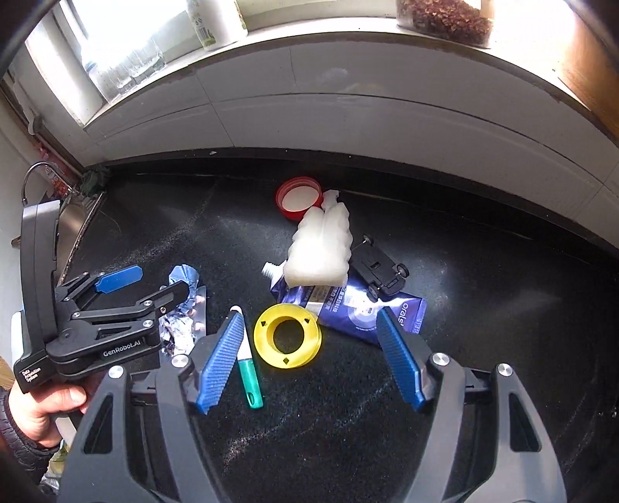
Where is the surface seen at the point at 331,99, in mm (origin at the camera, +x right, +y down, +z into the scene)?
(18, -136, 178)

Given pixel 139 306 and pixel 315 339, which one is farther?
pixel 315 339

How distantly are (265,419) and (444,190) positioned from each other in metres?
0.278

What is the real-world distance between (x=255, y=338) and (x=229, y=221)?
151mm

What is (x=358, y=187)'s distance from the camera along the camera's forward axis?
253mm

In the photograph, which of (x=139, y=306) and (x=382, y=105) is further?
(x=382, y=105)

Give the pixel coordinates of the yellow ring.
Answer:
(287, 336)

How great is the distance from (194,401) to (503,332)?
24.7 cm

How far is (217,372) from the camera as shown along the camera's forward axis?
3.10 inches

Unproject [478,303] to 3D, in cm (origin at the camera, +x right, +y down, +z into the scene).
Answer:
(16.0, 4.8, 18.2)

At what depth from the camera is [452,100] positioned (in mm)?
132

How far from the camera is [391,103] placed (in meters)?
0.161

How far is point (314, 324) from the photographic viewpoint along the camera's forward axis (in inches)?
7.49

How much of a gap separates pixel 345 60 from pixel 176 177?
0.338 metres

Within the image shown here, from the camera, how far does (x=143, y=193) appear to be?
0.360 metres

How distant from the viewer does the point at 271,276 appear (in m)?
0.210

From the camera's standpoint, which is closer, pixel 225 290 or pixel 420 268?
pixel 420 268

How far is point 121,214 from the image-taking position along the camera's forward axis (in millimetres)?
353
